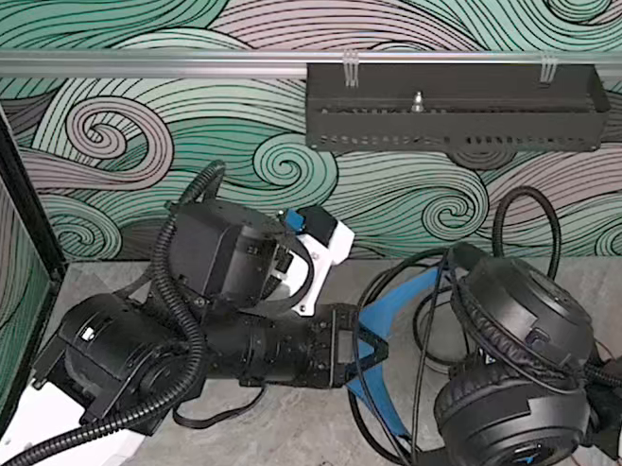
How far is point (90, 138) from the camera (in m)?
1.100
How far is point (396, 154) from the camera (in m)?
1.108
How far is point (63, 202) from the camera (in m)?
1.188
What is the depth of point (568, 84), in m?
0.981
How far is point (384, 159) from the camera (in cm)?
111.5
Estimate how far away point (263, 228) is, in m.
0.460
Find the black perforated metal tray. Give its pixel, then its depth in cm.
(461, 107), 98.3 cm
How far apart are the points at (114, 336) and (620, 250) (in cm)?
109.3
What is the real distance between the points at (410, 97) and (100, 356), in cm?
64.6
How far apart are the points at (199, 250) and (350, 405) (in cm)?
20.7
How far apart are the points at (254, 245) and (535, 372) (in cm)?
20.0
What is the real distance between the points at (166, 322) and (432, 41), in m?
0.696
